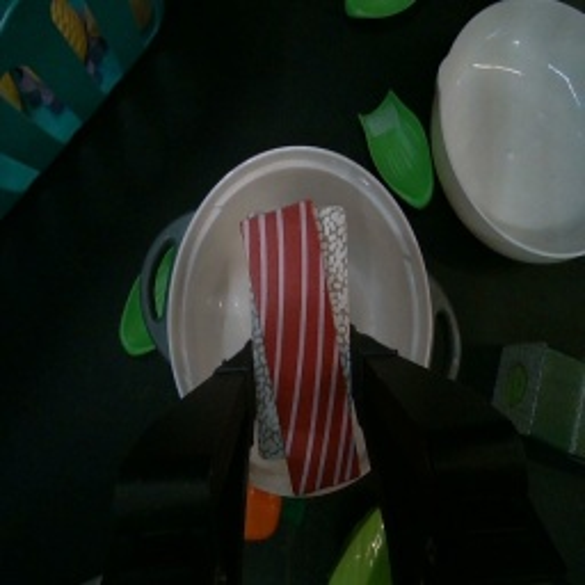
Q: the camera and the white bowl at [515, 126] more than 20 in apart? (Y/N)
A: N.
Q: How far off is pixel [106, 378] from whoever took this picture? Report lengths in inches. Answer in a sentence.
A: In this image, the depth of pixel [106, 378] is roughly 7.8 in.
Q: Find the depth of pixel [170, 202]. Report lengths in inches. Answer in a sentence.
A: Pixel [170, 202] sits 8.1 in from the camera.
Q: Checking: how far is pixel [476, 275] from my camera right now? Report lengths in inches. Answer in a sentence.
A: Pixel [476, 275] is at a depth of 8.0 in.
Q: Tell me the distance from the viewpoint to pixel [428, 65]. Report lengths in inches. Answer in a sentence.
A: The camera is separated from pixel [428, 65] by 8.4 in.
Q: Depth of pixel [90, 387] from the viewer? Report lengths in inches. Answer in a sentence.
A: The depth of pixel [90, 387] is 7.8 in.
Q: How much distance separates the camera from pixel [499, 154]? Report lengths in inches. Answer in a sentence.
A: Pixel [499, 154] has a depth from the camera of 8.1 in.
